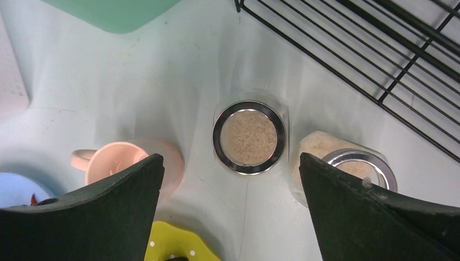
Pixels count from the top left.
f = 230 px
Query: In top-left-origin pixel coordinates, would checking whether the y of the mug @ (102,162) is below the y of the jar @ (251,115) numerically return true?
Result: No.
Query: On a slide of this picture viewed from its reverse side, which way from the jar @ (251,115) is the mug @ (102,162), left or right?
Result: Right.
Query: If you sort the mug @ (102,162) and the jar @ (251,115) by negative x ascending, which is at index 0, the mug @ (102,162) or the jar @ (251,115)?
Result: The jar.
